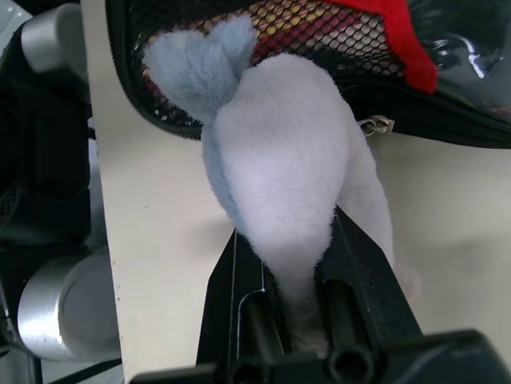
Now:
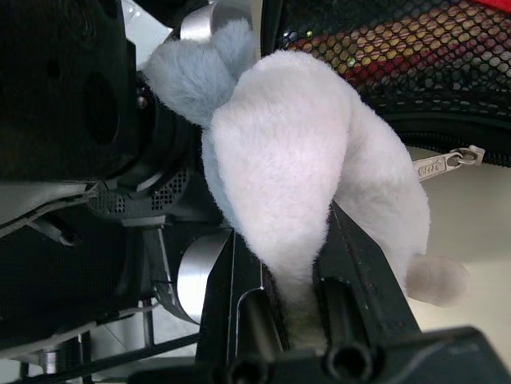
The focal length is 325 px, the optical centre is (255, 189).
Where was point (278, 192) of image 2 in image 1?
moved
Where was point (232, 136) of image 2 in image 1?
moved
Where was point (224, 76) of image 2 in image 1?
moved
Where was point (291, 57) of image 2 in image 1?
on the gripper
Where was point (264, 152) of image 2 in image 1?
moved
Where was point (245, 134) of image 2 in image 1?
moved
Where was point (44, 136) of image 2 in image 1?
out of view
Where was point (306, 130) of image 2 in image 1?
moved
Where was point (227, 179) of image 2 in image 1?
moved
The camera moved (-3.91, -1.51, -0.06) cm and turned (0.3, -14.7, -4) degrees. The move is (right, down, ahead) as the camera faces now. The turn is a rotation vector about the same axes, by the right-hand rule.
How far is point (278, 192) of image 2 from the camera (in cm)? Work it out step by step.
In image 1: it moved, so can't triangulate
Depth ~ 6.3 cm
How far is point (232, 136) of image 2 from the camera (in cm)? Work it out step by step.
In image 1: it moved, so can't triangulate
Depth ~ 6.3 cm
